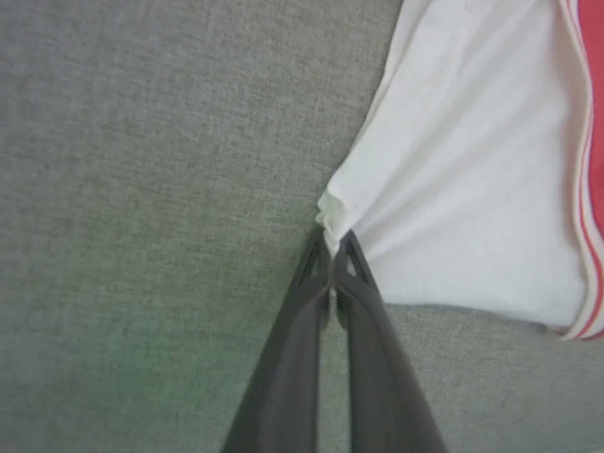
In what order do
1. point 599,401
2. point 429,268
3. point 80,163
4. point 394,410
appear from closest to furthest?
point 394,410
point 80,163
point 429,268
point 599,401

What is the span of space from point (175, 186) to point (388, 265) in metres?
0.070

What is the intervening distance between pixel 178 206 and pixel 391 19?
92mm

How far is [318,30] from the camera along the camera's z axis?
0.094 meters

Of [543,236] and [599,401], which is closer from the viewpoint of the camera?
[543,236]

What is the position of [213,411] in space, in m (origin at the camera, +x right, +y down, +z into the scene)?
(-0.028, 0.059, 0.100)

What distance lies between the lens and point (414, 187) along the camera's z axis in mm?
103

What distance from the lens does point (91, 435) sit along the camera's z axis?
0.093 meters

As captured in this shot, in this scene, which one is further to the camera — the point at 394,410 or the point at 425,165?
the point at 425,165

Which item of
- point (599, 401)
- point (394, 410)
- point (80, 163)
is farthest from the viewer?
point (599, 401)

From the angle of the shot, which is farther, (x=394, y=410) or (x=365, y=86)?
(x=365, y=86)

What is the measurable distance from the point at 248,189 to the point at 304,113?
29 millimetres

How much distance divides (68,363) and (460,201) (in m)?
0.133

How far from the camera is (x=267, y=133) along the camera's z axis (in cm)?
9.2

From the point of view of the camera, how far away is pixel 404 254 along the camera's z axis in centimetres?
10.3

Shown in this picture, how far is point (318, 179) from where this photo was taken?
0.097 metres

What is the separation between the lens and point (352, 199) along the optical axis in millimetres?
98

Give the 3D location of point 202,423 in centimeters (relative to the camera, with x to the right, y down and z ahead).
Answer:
(-3.1, 6.2, 9.9)

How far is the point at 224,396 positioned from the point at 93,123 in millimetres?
89

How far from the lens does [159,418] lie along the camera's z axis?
9.6 cm

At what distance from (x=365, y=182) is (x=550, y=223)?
0.271 ft

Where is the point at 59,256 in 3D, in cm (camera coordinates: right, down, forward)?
(-6.5, 0.8, 8.4)

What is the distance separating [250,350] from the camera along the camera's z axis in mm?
99
